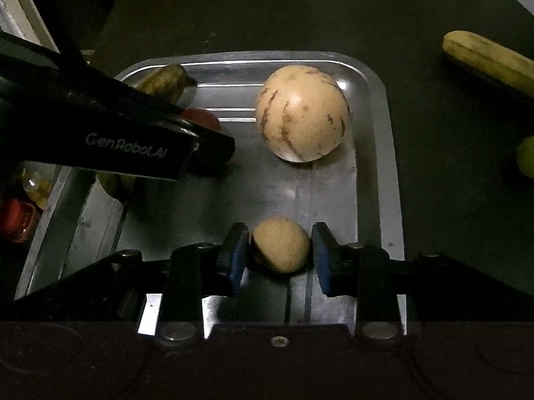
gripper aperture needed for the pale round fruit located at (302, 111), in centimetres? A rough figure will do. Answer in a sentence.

The real-world width of the pale round fruit located at (302, 111) is close to 5 centimetres.

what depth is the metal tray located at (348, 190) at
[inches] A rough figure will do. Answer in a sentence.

Along the camera's viewing axis, the metal tray located at (348, 190) is 7 inches out.

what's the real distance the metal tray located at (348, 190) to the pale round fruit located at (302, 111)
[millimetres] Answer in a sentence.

The actual distance between the metal tray located at (348, 190) and the pale round fruit located at (302, 111) is close to 52 millimetres.

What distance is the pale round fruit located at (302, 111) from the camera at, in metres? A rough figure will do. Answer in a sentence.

The pale round fruit located at (302, 111) is at a depth of 0.17 metres.

